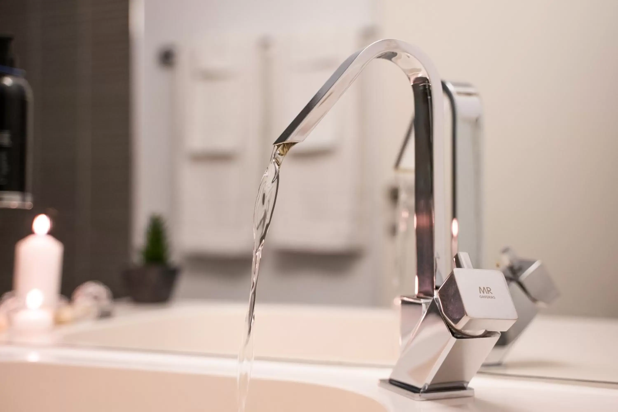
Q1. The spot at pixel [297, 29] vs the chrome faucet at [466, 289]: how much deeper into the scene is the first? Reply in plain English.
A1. How much farther the spot at pixel [297, 29] is than the chrome faucet at [466, 289] from the camera: 29.8 cm.

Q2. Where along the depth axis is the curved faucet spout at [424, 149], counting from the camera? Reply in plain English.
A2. From the viewpoint of this photo, the curved faucet spout at [424, 149] is 63.0 cm away.

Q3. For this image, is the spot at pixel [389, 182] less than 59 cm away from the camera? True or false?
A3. false

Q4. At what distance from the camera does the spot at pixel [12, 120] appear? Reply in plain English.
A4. Seen from the camera, the spot at pixel [12, 120] lies at a depth of 90.5 cm.

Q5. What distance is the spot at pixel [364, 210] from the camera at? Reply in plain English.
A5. Judging by eye, the spot at pixel [364, 210] is 83.1 cm from the camera.

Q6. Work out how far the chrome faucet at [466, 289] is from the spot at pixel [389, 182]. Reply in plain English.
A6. The chrome faucet at [466, 289] and the spot at pixel [389, 182] sit about 26.6 cm from each other.

